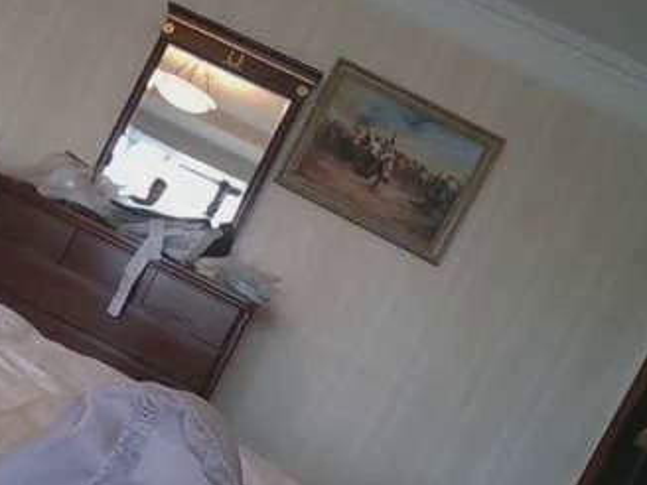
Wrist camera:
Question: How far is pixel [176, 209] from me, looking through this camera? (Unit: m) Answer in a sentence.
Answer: From the viewpoint of this photo, pixel [176, 209] is 3.44 m away.

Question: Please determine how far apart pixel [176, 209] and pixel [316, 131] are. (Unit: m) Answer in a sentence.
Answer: As the crow flies, pixel [176, 209] to pixel [316, 131] is 0.71 m.

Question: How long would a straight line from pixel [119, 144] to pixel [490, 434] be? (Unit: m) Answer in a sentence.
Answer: Measured in 3D, the distance from pixel [119, 144] to pixel [490, 434] is 2.09 m.

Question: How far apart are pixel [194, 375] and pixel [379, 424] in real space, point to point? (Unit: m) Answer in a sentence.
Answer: A string stretched from pixel [194, 375] to pixel [379, 424] would measure 0.96 m.

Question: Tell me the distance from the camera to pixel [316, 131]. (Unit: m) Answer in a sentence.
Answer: Seen from the camera, pixel [316, 131] lies at a depth of 3.54 m.

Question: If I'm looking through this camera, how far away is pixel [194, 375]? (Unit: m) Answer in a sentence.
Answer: The camera's distance to pixel [194, 375] comes out to 2.93 m.

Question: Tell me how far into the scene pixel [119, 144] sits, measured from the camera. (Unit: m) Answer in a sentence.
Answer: The camera is separated from pixel [119, 144] by 3.44 m.

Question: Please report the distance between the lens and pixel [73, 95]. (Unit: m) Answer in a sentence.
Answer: The photo places pixel [73, 95] at a depth of 3.50 m.

